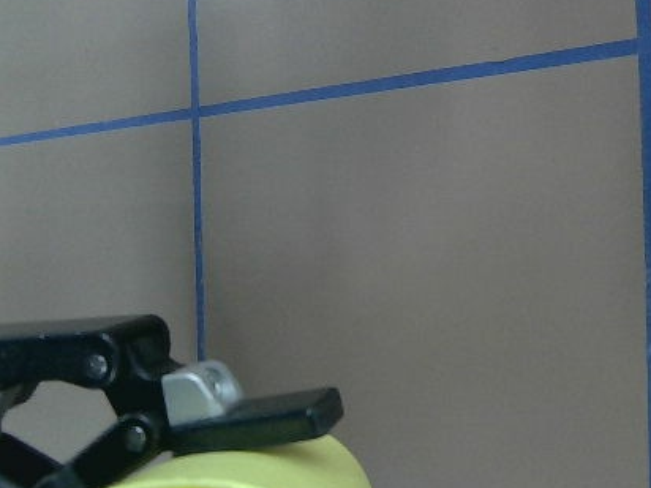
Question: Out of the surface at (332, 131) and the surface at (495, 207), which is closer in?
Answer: surface at (495, 207)

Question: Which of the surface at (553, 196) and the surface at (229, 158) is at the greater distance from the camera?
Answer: surface at (229, 158)

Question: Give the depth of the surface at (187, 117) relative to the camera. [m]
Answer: 0.682

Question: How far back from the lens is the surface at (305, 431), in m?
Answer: 0.164

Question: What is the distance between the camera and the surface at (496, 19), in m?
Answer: 0.485

